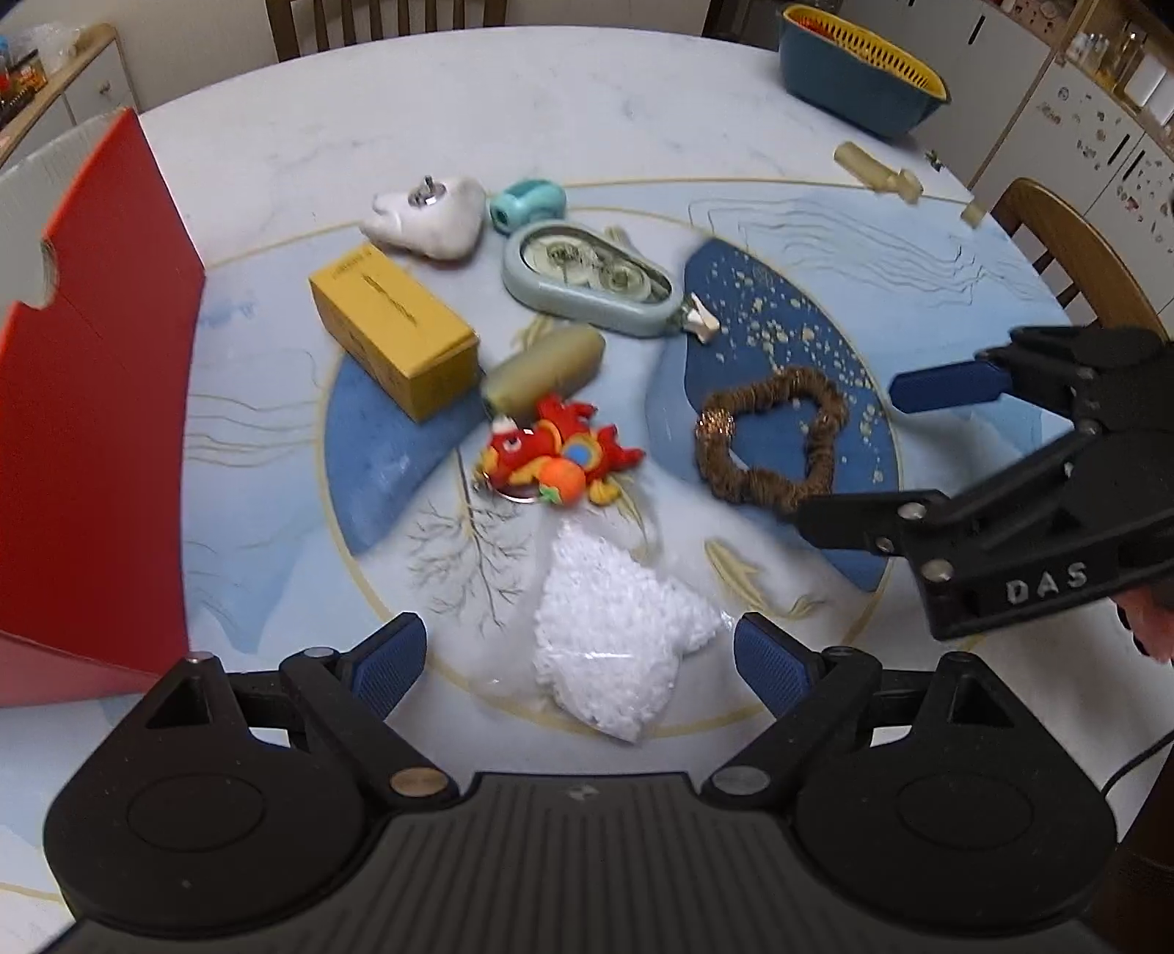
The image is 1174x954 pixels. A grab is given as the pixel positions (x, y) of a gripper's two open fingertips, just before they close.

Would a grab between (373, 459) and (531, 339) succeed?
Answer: No

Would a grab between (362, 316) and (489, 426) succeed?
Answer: No

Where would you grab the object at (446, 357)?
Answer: [[326, 390], [459, 299]]

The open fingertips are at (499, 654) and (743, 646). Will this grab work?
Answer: Yes

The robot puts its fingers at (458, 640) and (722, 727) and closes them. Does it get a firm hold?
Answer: Yes

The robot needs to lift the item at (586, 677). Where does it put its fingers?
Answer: [[511, 542], [685, 724]]

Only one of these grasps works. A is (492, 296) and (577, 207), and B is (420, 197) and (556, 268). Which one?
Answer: A

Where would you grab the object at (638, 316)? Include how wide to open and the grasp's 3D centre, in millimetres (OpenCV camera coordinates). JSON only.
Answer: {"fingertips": [[496, 309], [583, 203]], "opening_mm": 89, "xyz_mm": [-17, -111, 238]}

